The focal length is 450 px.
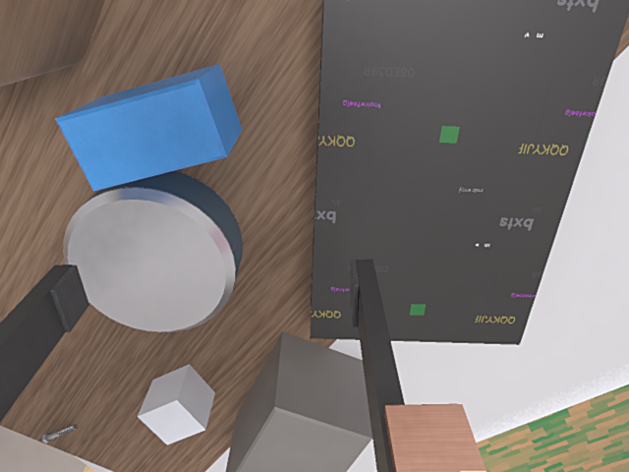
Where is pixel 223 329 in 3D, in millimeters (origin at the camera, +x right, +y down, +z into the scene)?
(-58, 59, 286)

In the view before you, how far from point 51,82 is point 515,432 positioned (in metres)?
1.527

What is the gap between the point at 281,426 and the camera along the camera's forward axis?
0.778ft

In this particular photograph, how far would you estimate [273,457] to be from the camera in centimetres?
24.9

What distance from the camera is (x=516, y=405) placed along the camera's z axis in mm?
317

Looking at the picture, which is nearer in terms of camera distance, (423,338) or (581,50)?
(581,50)

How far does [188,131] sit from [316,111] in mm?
69

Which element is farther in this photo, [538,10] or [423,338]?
[423,338]

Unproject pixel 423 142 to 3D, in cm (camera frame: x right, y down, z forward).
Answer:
(4.8, -4.1, 19.7)

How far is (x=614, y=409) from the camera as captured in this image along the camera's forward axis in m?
1.322

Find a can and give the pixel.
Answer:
(156,252)

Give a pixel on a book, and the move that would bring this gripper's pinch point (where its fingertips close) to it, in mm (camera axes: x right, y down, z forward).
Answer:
[451,155], offset (94, -51, 50)

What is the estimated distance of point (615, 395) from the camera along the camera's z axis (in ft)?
4.251

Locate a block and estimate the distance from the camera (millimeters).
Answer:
[153, 128], 179 millimeters

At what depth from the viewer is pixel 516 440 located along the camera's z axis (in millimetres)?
1387

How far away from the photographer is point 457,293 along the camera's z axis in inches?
9.27

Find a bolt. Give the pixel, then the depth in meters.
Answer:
[50,436], 0.327 meters

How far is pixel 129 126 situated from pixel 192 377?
180 mm

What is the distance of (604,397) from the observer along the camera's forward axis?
4.263ft

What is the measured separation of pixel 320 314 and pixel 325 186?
2.90 inches
